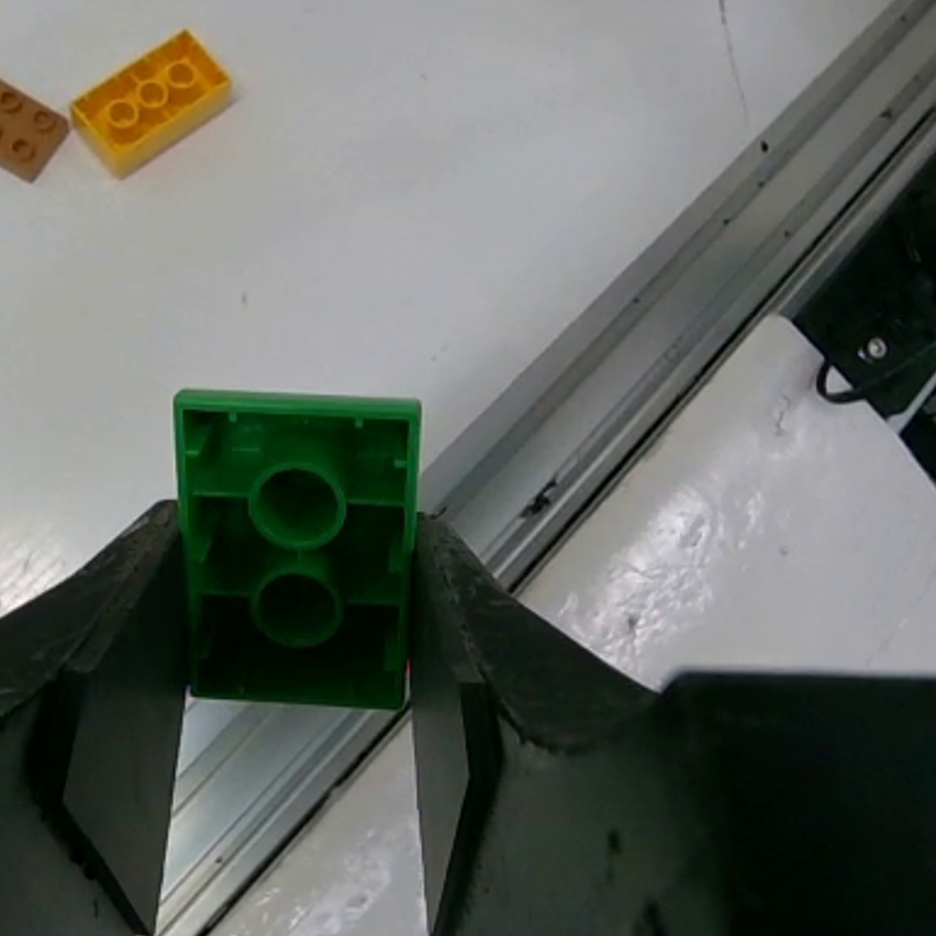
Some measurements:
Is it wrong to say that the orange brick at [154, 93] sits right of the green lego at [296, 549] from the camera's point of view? Yes
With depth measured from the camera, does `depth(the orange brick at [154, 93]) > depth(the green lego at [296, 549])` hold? Yes
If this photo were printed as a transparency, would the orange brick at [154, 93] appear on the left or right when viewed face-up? Left
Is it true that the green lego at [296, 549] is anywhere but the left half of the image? No
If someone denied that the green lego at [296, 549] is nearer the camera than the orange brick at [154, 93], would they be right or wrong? Wrong
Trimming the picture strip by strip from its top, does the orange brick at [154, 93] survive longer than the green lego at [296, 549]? No
